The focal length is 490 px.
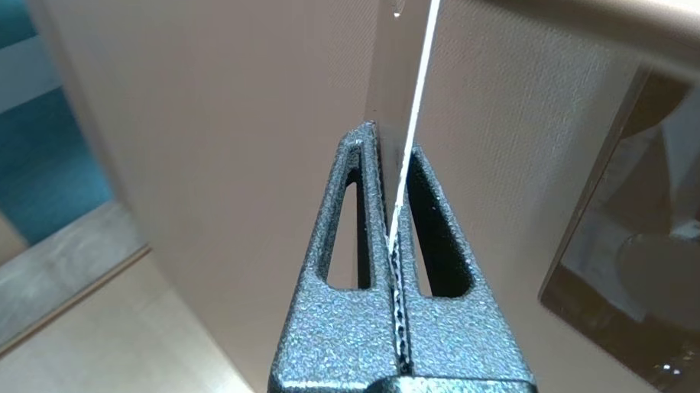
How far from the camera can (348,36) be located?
0.761 feet

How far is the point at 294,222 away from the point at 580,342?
24.4cm

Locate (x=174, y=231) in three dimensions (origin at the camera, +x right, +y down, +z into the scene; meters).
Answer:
(-0.301, 0.059, 0.831)

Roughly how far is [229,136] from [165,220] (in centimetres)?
48.6

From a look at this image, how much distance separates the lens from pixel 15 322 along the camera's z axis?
1115mm

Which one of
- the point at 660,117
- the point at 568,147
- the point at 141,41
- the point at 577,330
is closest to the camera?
the point at 660,117

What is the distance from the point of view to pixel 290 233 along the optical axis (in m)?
0.43

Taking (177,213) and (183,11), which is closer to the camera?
(183,11)

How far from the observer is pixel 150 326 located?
112.1 cm

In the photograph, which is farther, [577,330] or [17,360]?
[17,360]

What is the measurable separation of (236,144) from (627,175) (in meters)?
0.32

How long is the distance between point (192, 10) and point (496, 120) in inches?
10.24

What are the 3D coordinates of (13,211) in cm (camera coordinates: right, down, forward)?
(-96.7, 4.4, 136.4)

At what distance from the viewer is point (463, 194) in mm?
228

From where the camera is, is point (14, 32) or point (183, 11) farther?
point (14, 32)

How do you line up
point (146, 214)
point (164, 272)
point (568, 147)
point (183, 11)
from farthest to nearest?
point (164, 272)
point (146, 214)
point (183, 11)
point (568, 147)

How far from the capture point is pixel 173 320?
113.2cm

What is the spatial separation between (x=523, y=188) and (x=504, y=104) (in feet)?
0.12

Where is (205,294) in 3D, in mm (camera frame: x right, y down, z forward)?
(-265, 177, 892)

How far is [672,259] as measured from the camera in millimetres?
155

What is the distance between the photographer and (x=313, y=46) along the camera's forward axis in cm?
25.7

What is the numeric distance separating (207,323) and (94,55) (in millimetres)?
604

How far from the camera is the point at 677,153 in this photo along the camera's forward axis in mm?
139
